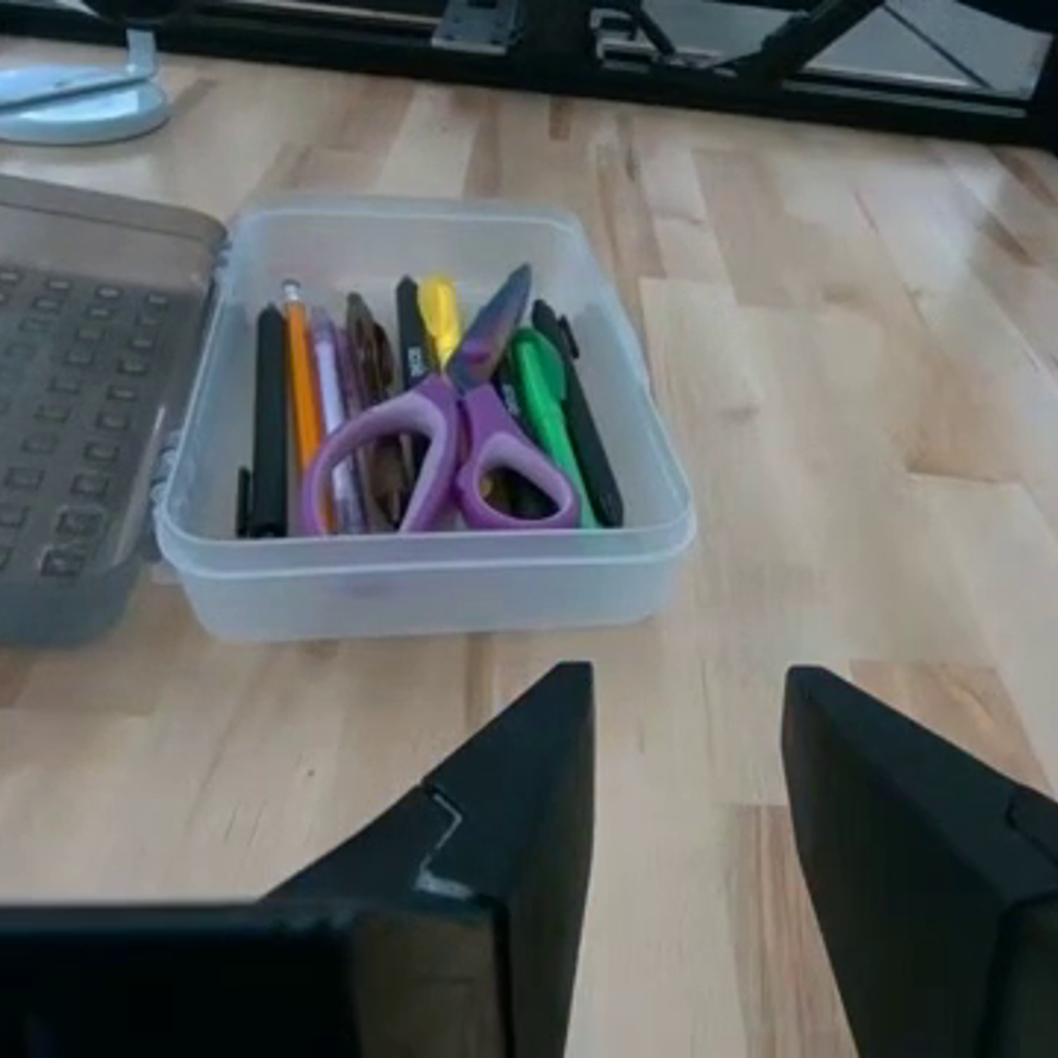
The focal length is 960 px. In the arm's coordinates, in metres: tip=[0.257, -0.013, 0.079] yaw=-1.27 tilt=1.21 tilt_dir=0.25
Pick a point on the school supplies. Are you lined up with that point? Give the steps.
School supplies: at (439, 439)
Going straight down, the gripper lands: below the picture
Error right in the picture ≈ -0.049 m
Error up in the picture ≈ 0.162 m
Picture right, in the arm's axes = (cos(yaw), sin(yaw)) = (cos(-1.27), sin(-1.27)) = (0.296, -0.955)
Picture up, in the arm's axes = (-sin(yaw), cos(yaw)) = (0.955, 0.296)
Move = error right × picture right + error up × picture up = -0.049 × (0.296, -0.955) + 0.162 × (0.955, 0.296) = (0.140, 0.095) m
Target = tip + move = (0.257, -0.013) + (0.140, 0.095) = (0.397, 0.082) m
Length of the move = √(0.140² + 0.095²) = 0.169 m
Lined up (within 0.02 m)? 0.169 ≥ 0.02, so no
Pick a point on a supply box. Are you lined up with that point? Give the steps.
Supply box: at (418, 577)
Going straight down, the gripper lands: below the picture
Error right in the picture ≈ -0.047 m
Error up in the picture ≈ 0.098 m
Picture right, in the arm's axes = (cos(yaw), sin(yaw)) = (cos(-1.27), sin(-1.27)) = (0.296, -0.955)
Picture up, in the arm's axes = (-sin(yaw), cos(yaw)) = (0.955, 0.296)
Move = error right × picture right + error up × picture up = -0.047 × (0.296, -0.955) + 0.098 × (0.955, 0.296) = (0.080, 0.074) m
Target = tip + move = (0.257, -0.013) + (0.080, 0.074) = (0.337, 0.061) m
Length of the move = √(0.080² + 0.074²) = 0.109 m
Lined up (within 0.02 m)? 0.109 ≥ 0.02, so no
